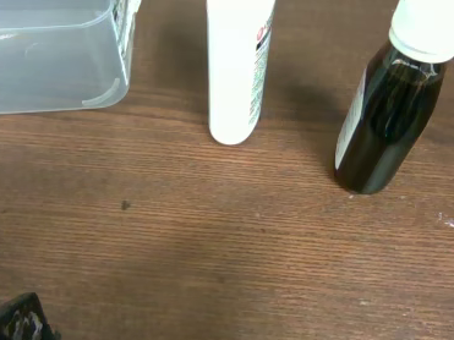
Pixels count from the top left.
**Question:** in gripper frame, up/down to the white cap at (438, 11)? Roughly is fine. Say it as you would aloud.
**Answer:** Sixty-four millimetres up

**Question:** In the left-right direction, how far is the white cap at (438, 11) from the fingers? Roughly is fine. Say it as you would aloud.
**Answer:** Seventy-six millimetres right

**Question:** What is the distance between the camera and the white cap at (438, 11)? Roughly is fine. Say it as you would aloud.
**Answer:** One hundred forty-nine millimetres

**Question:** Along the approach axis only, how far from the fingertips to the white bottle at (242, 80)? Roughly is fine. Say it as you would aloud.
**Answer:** One hundred thirty-two millimetres

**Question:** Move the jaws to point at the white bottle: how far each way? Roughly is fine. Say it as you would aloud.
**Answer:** Three millimetres right, then twenty-eight millimetres up

